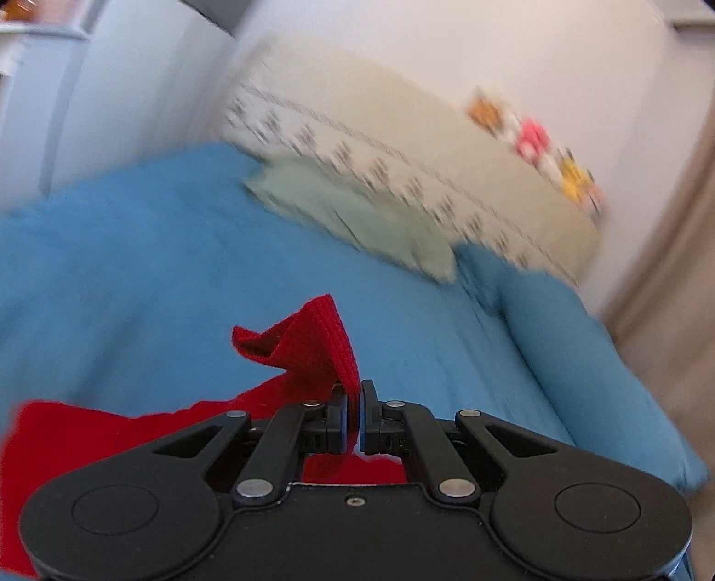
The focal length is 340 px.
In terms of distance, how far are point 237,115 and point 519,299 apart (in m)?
1.201

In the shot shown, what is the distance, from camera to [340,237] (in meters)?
0.936

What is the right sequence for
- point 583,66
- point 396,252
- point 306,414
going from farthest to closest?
point 583,66 > point 396,252 > point 306,414

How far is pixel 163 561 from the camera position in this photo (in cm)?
3.4

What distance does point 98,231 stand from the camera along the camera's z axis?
41.2 centimetres

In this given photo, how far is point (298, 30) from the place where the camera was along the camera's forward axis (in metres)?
1.087

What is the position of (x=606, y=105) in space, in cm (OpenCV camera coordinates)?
(128.7, -99.8, 123.8)

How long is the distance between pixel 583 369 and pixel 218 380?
0.760m

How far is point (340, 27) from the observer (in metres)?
1.108

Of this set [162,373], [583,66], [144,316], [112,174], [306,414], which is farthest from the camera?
[583,66]

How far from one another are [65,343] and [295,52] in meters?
1.276

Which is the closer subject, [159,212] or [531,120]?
[159,212]

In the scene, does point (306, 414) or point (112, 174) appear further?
point (112, 174)

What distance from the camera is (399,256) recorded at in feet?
3.220

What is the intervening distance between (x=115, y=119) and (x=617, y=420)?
146.4cm

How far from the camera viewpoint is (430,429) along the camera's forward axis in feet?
0.280

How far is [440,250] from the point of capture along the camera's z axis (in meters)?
1.039

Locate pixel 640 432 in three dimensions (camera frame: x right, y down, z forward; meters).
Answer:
(0.586, 0.279, 0.477)

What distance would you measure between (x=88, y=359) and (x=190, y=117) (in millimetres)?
1218

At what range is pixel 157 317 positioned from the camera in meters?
0.368

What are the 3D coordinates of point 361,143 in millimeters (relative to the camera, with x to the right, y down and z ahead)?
(15, -557, 1217)

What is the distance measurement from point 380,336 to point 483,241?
961mm

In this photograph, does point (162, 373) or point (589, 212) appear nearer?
point (162, 373)
